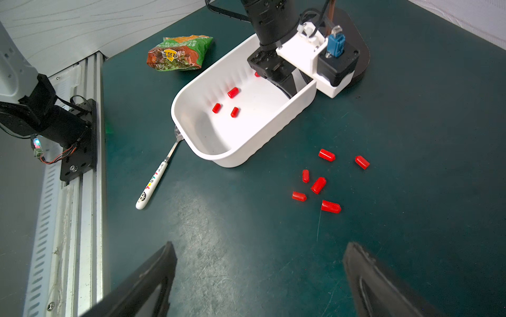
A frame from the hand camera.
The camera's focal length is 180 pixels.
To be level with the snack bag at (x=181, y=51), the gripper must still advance 36.5 centimeters.
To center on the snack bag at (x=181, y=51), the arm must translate left.
